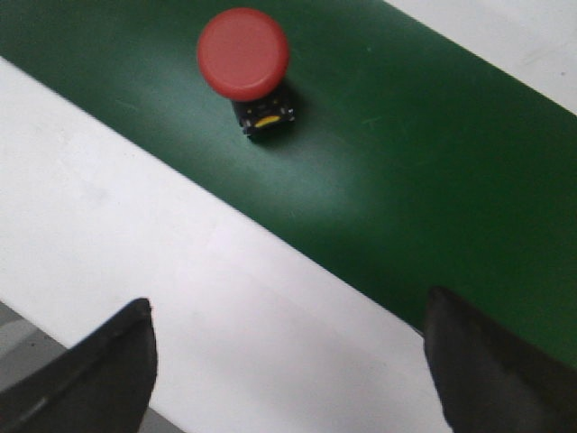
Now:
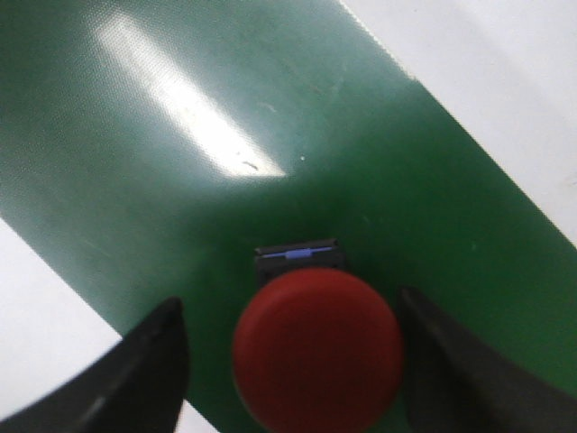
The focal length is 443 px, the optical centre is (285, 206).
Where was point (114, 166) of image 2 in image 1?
[200, 100]
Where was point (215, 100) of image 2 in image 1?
hidden
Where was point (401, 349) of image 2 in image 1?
on the gripper
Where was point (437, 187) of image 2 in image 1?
[412, 63]
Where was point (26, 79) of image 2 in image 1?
[136, 60]
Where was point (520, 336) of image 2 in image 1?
[494, 147]
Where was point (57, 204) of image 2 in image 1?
[170, 132]
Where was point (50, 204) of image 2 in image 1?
[167, 132]
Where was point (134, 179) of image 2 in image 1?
[215, 105]
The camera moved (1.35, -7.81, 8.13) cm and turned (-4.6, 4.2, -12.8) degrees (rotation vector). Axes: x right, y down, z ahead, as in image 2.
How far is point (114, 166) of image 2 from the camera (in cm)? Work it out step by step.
Match in image 1: (200, 100)
Lens distortion: small
Corrected for the turn = (200, 100) rotated by (4.6, -4.2, 12.8) degrees = (194, 39)
Disparity in y = 39 - 166 = -127 px
Pixels from centre = 39 - 206 = -167 px
Depth = (focal length * move down - pixels from centre * move ahead) / disparity = (443 * (-7.81) - (-167) * 8.13) / (-127) = (-3459.83 - (-1357.71)) / (-127) = -2102.12 / (-127) = 16.6 cm
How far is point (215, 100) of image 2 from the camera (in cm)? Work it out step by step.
Match in image 1: hidden, so can't triangulate
Depth by eye ≈ 16.8 cm
